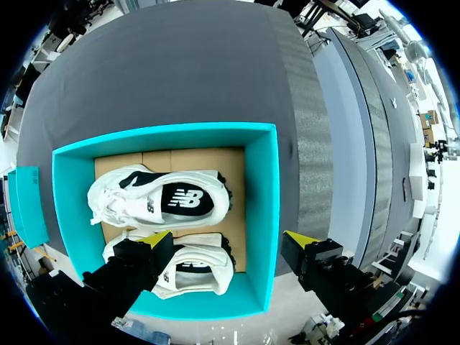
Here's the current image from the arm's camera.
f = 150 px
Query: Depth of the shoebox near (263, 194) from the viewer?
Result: ~204 millimetres
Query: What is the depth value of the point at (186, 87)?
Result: ~284 millimetres
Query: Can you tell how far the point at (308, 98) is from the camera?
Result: ~326 millimetres
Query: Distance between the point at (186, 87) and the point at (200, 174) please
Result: ~214 millimetres
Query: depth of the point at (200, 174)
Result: ~212 millimetres
